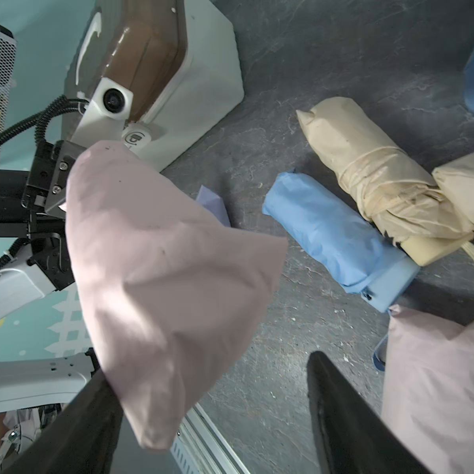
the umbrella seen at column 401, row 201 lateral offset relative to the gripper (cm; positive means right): 17
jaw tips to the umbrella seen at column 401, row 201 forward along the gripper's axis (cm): 16
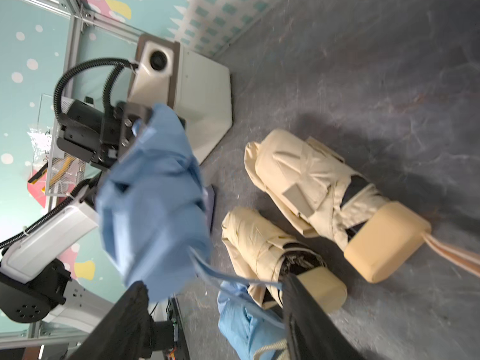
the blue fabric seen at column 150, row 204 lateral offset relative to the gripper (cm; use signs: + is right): -3
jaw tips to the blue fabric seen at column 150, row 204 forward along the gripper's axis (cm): 3
